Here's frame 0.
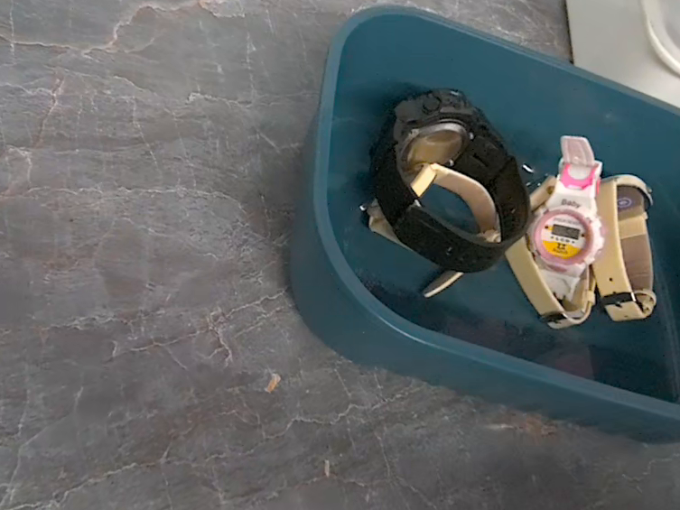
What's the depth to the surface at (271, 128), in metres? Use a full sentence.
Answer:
From the look of it, the surface at (271, 128) is 0.325 m from the camera.
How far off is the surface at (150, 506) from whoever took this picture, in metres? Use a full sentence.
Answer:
The surface at (150, 506) has a depth from the camera of 0.224 m.
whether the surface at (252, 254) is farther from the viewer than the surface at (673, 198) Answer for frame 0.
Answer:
No
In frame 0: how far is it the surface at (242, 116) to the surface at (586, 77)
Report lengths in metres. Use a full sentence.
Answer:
In the real scene, the surface at (242, 116) and the surface at (586, 77) are separated by 0.178 m, point to point.
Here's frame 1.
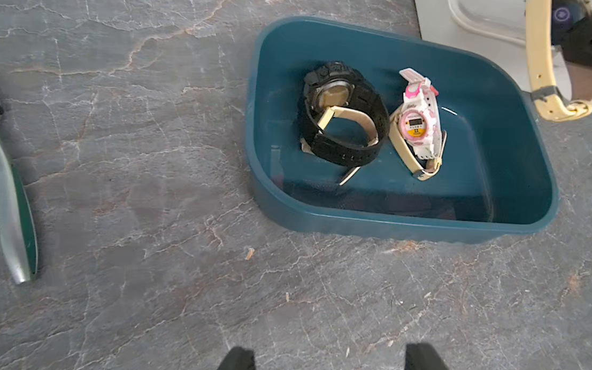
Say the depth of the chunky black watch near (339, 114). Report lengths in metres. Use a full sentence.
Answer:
In this image, the depth of the chunky black watch near (339, 114) is roughly 0.312 m.
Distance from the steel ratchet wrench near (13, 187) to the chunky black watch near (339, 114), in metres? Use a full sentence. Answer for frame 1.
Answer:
The distance of the chunky black watch near (339, 114) from the steel ratchet wrench near (13, 187) is about 0.233 m.
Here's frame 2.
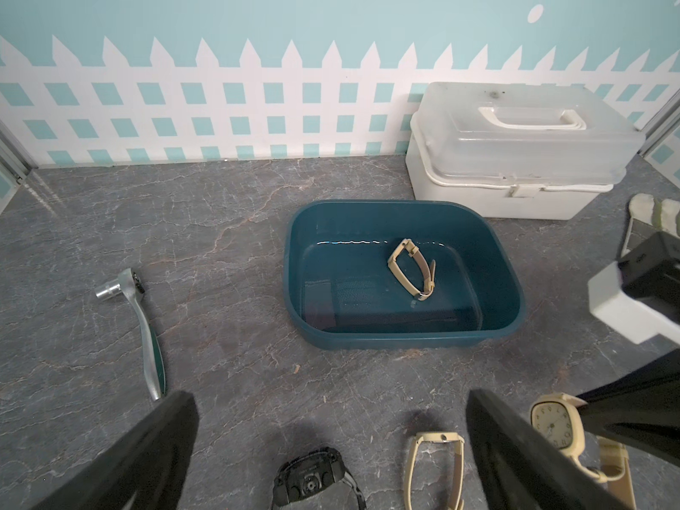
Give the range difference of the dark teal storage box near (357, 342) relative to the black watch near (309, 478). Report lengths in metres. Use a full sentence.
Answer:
Relative to the black watch near (309, 478), the dark teal storage box near (357, 342) is further back by 0.058 m.
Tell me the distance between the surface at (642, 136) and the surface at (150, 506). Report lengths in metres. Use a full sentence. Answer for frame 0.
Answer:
The actual distance between the surface at (642, 136) and the surface at (150, 506) is close to 0.310 m.
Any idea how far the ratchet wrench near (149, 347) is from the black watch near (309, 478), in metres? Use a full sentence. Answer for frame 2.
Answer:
The distance separating the ratchet wrench near (149, 347) and the black watch near (309, 478) is roughly 0.191 m.
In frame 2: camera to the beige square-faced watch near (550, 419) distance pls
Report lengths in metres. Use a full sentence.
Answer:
Measured from the camera, the beige square-faced watch near (550, 419) is 0.218 m away.
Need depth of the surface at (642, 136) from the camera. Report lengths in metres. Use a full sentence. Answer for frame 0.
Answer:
The distance between the camera and the surface at (642, 136) comes out to 0.361 m.
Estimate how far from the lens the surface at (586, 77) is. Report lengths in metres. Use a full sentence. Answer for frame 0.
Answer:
From the look of it, the surface at (586, 77) is 0.332 m from the camera.
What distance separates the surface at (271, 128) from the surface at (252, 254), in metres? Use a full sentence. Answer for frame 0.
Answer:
Measured point to point, the surface at (271, 128) and the surface at (252, 254) are 0.074 m apart.
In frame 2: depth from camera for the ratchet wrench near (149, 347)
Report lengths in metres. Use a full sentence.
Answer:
The estimated depth of the ratchet wrench near (149, 347) from the camera is 0.278 m.
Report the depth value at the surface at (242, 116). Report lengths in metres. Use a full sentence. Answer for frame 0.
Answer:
Along the camera's viewing axis, the surface at (242, 116) is 0.320 m out.
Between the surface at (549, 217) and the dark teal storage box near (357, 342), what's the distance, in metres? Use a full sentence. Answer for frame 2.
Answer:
The straight-line distance between the surface at (549, 217) and the dark teal storage box near (357, 342) is 0.384 m.
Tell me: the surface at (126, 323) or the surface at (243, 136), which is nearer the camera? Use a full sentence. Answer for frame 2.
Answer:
Of the surface at (126, 323) and the surface at (243, 136), the shallower in depth is the surface at (126, 323).
